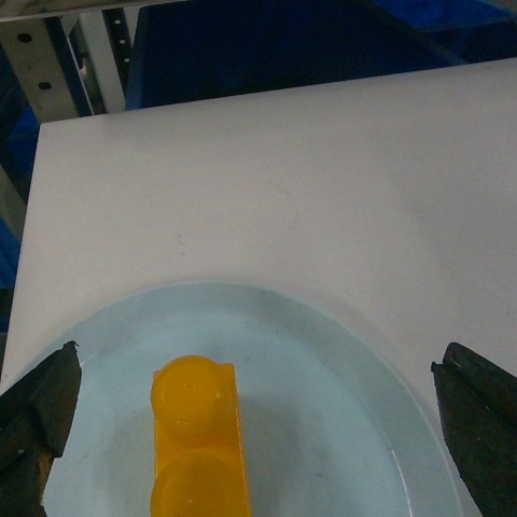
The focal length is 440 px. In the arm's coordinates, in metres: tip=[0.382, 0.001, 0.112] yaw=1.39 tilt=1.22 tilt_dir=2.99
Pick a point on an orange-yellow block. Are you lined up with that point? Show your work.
Orange-yellow block: at (198, 442)
Going straight down, the gripper lands at: (260, 475)
Error right in the image ≈ -0.019 m
Error up in the image ≈ 0.000 m
Image right, in the arm's axes = (cos(yaw), sin(yaw)) = (cos(1.39), sin(1.39)) = (0.180, 0.984)
Image up, in the arm's axes = (-sin(yaw), cos(yaw)) = (-0.984, 0.180)
Move = error right × image right + error up × image up = -0.019 × (0.180, 0.984) + 0.000 × (-0.984, 0.180) = (-0.003, -0.019) m
Goal = tip + move = (0.382, 0.001) + (-0.003, -0.019) = (0.379, -0.018) m
Distance to move = √((-0.003)² + (-0.019)²) = 0.019 m
Lined up (within 0.02 m)? 0.019 < 0.02, so yes
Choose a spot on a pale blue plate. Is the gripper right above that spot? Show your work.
Pale blue plate: at (337, 432)
Going straight down, the gripper lands at: (260, 475)
Error right in the image ≈ 0.034 m
Error up in the image ≈ 0.015 m
Image right, in the arm's axes = (cos(yaw), sin(yaw)) = (cos(1.39), sin(1.39)) = (0.180, 0.984)
Image up, in the arm's axes = (-sin(yaw), cos(yaw)) = (-0.984, 0.180)
Move = error right × image right + error up × image up = 0.034 × (0.180, 0.984) + 0.015 × (-0.984, 0.180) = (-0.009, 0.036) m
Goal = tip + move = (0.382, 0.001) + (-0.009, 0.036) = (0.373, 0.037) m
Distance to move = √((-0.009)² + 0.036²) = 0.037 m
Lined up (within 0.02 m)? 0.037 ≥ 0.02, so no
